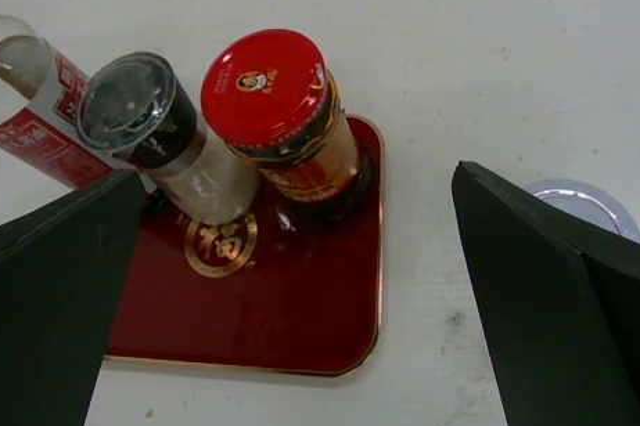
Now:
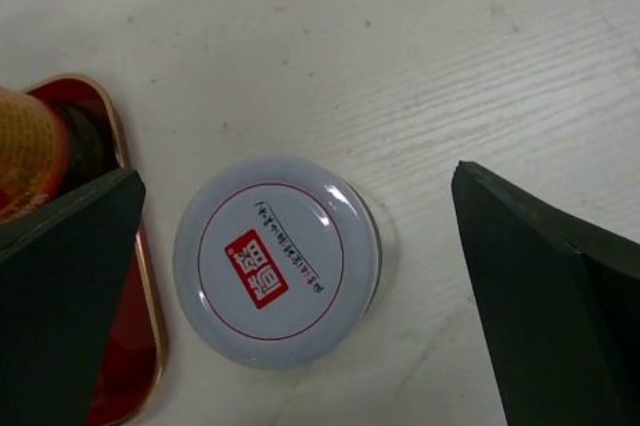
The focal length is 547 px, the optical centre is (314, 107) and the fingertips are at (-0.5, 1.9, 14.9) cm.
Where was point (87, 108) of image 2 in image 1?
[365, 142]
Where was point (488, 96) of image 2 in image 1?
out of view
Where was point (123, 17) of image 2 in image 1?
[400, 89]
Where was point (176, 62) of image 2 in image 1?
[434, 132]
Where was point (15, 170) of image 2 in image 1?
[337, 165]
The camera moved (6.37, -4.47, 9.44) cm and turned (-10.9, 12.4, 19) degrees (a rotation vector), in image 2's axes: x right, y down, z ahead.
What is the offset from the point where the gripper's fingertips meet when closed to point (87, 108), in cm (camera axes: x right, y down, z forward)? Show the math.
Same point in image 1: (365, 142)
Lens distortion: small
Without the rotation = (365, 142) rotated by (10.9, -12.4, -19) degrees = (239, 40)
Shift in x = 239 − 87 = 152 px
Pixels from centre = 239 − 314 = -75 px
Depth = (focal length × move right − pixels from centre × move ahead) ÷ shift = (547 × 6.37 − (-75) × 9.44) ÷ 152 = (3484.39 − (-708)) ÷ 152 = 4192.39 ÷ 152 = 27.6 cm
Right of the camera = (x − centre x) × depth ÷ focal length = (87 − 314) × 27.6 ÷ 547 = -11.5 cm
Down from the camera = (y − centre y) × depth ÷ focal length = (108 − 107) × 27.6 ÷ 547 = 0.1 cm
Offset = (right, down, depth) − fingertips = (-11.5, 0.1, 27.6) − (-0.5, 1.9, 14.9) = (-11.0, -1.8, 12.7) cm
Between the fingers? no
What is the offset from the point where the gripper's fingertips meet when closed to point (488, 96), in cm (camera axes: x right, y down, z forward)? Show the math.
Same point in image 1: out of view, so can't triangulate
Depth by eye ≈ 24.9 cm
Right of the camera = (x − centre x) × depth ÷ focal length = (488 − 314) × 24.9 ÷ 547 = 7.9 cm
Down from the camera = (y − centre y) × depth ÷ focal length = (96 − 107) × 24.9 ÷ 547 = -0.5 cm
Offset = (right, down, depth) − fingertips = (7.9, -0.5, 24.9) − (-0.5, 1.9, 14.9) = (8.4, -2.4, 10.0) cm
Between the fingers? no
